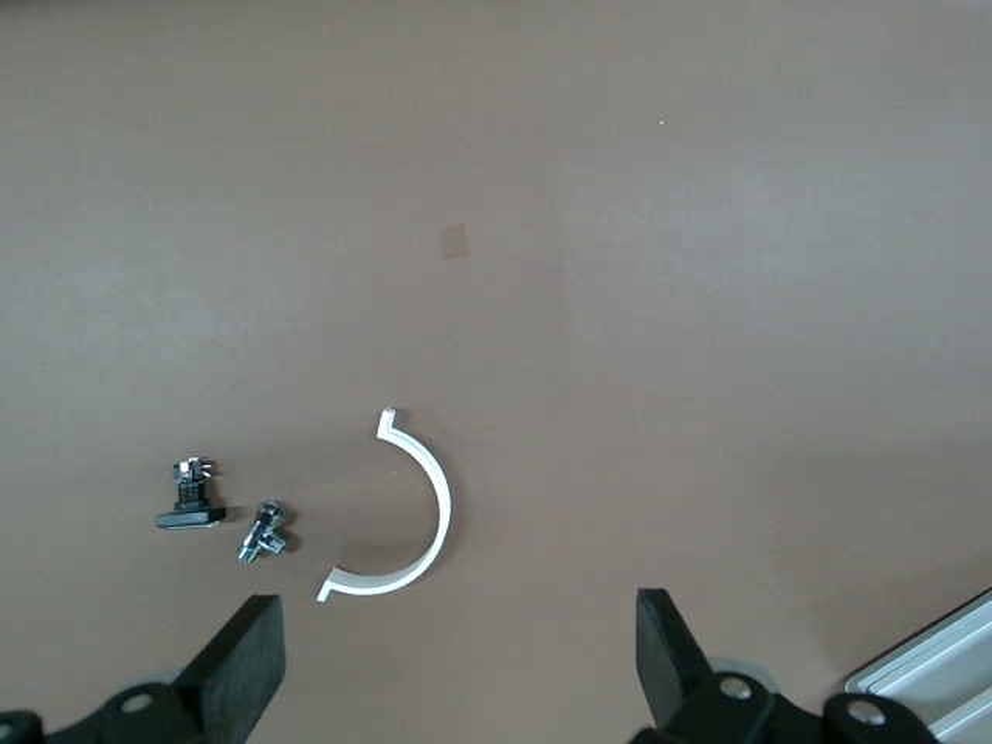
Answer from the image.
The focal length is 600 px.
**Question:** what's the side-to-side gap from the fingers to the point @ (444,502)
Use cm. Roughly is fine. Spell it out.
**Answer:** Four centimetres to the left.

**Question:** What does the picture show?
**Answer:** A plain brownish-grey surface holds a few small parts, with black gripper fingers at the bottom and part of a pale tray in the corner.

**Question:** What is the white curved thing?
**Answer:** It's a thin C-shaped piece with a short bent tab at each end.

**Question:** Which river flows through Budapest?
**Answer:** The Danube

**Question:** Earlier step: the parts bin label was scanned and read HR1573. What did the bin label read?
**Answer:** The bin label read HR1573.

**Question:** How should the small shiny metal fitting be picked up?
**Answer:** Pinch it gently across its body.

